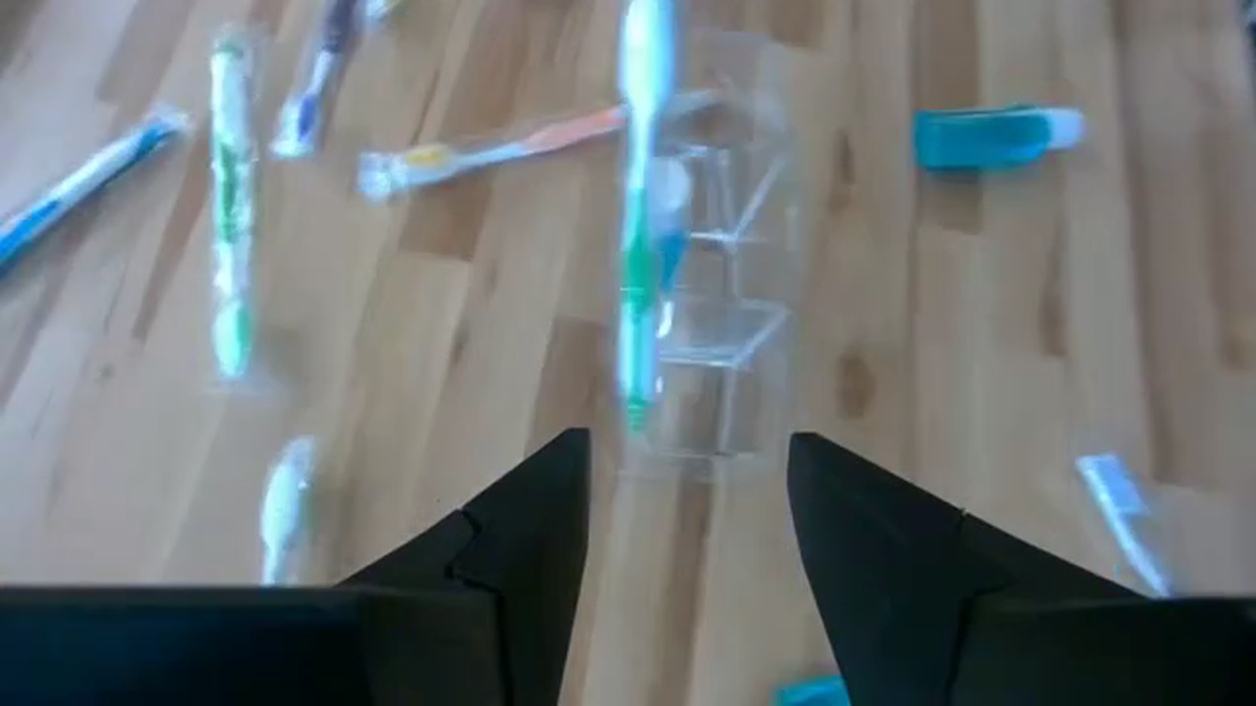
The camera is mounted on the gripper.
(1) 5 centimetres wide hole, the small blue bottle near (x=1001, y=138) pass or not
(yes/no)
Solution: yes
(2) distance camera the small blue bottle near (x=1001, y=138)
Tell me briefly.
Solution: Depth: 34.8 centimetres.
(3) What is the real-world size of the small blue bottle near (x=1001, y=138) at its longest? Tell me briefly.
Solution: Maybe 9.6 centimetres.
